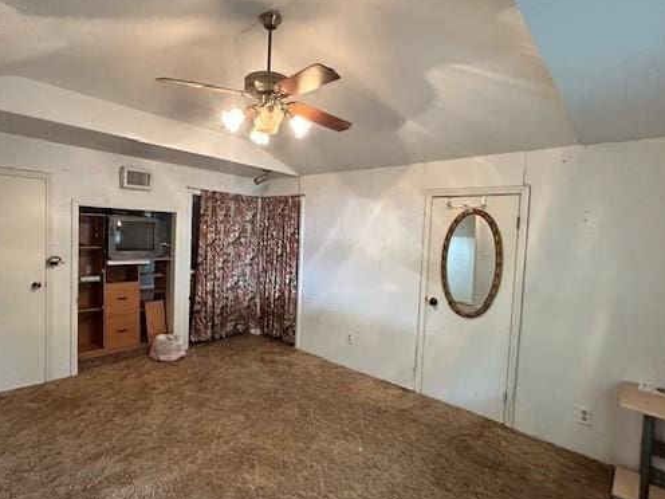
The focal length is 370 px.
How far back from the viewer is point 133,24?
1.89 m

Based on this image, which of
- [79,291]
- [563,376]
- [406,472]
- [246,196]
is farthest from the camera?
[246,196]

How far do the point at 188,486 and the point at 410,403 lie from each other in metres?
2.10

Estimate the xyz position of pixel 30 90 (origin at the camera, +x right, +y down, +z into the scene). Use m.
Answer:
(-2.24, -1.17, 2.49)

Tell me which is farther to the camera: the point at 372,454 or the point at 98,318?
the point at 98,318

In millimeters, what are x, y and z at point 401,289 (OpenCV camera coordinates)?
(683, 406, 3853)

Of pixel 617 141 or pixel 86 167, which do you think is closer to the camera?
pixel 617 141

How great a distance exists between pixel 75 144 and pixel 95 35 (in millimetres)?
1754

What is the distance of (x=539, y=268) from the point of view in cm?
306

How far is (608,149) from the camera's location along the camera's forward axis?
2.76 meters

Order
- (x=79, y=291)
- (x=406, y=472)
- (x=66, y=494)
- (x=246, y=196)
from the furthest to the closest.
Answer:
(x=246, y=196), (x=79, y=291), (x=406, y=472), (x=66, y=494)

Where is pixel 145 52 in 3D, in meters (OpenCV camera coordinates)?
(-1.20, -1.25, 2.22)

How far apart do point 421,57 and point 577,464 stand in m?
2.91

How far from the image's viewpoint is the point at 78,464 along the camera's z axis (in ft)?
7.11

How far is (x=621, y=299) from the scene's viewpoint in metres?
2.73

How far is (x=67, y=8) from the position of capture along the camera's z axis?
5.39ft

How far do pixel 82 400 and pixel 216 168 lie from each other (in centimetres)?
283

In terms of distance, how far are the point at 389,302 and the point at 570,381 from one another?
5.28ft

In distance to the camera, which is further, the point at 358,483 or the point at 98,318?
the point at 98,318

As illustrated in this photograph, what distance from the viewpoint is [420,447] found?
276 cm

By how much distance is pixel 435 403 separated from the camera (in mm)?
3531

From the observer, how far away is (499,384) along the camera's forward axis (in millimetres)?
3243

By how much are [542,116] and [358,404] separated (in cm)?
269
